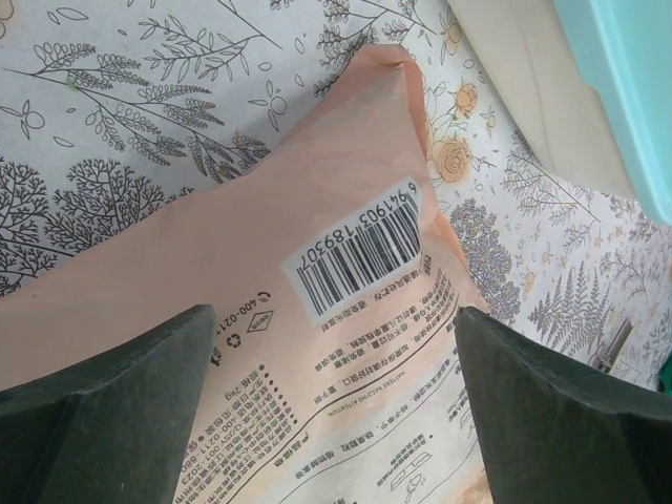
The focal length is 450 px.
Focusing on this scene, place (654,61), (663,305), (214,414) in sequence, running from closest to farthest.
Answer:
(214,414)
(654,61)
(663,305)

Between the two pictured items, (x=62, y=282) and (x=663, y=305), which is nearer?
(x=62, y=282)

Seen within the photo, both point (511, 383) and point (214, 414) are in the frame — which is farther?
point (214, 414)

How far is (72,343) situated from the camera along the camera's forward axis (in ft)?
0.503

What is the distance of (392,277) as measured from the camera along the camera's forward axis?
182 mm

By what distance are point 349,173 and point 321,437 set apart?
0.109 metres

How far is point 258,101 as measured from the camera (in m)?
0.204

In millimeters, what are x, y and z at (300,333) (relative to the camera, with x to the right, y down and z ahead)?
(-13, 31, 172)

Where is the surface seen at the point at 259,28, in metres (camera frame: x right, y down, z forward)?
(-0.033, -0.097, 0.198)

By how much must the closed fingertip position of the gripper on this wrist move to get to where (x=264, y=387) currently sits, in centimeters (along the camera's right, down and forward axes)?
(-2.6, 2.9, 1.5)

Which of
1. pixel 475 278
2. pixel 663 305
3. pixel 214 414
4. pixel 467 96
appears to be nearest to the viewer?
pixel 214 414

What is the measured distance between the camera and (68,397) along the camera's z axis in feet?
0.241

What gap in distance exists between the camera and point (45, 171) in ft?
0.536

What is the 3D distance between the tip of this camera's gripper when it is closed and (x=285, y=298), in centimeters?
2.6

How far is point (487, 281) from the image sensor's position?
331mm

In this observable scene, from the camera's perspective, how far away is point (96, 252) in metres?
0.167

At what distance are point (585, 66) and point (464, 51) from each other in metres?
0.090

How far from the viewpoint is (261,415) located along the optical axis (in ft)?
0.543

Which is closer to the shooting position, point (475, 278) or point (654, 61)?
point (654, 61)

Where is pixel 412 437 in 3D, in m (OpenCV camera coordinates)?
(0.034, 0.082, 0.198)

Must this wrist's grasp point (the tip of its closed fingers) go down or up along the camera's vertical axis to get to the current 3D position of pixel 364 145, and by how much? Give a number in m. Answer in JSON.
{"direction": "up", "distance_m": 0.065}

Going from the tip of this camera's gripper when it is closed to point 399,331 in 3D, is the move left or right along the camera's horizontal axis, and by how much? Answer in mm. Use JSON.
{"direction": "right", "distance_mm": 26}

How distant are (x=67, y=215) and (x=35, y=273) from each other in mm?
24

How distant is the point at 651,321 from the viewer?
54.7 cm

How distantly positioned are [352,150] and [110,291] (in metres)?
0.106

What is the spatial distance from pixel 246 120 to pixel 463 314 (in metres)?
0.128

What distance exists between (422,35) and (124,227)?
186mm
